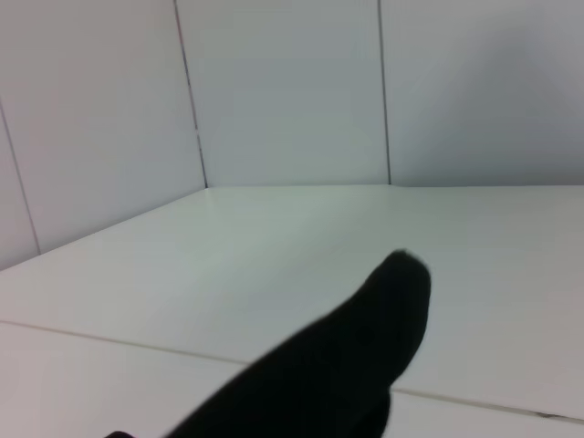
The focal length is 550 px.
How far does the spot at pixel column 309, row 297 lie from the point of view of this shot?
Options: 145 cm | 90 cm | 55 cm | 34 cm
55 cm
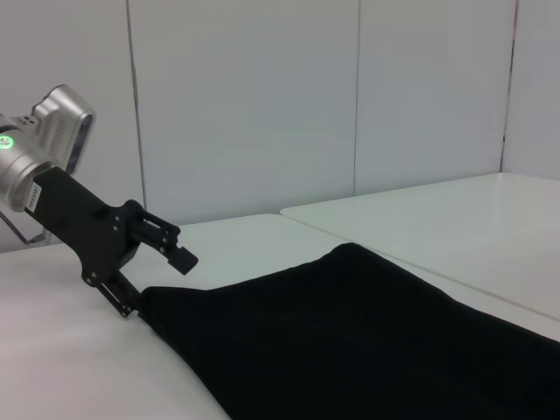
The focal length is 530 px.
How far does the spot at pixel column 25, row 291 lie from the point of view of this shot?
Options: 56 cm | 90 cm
56 cm
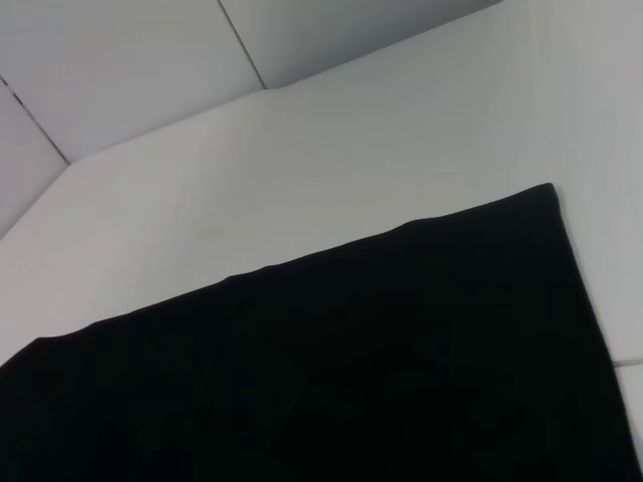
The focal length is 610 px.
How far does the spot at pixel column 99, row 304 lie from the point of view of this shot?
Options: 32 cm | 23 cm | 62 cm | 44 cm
62 cm
